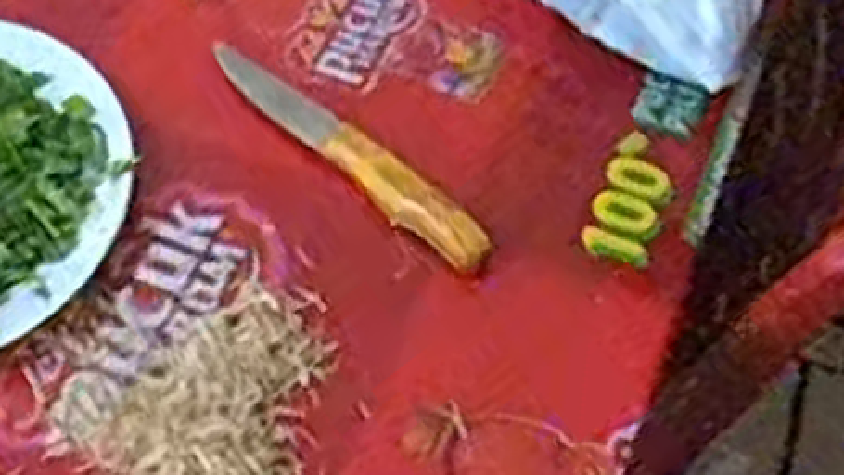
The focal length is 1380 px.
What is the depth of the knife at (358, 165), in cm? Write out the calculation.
Edges: (212, 48), (485, 259)
Real size across the line of sight ≈ 18.5 cm
Size in the image = √((485 - 212)² + (259 - 48)²) = 345 px
Depth = focal length × real size / size in the image = 1380 × 18.5 / 345 = 74.0 cm
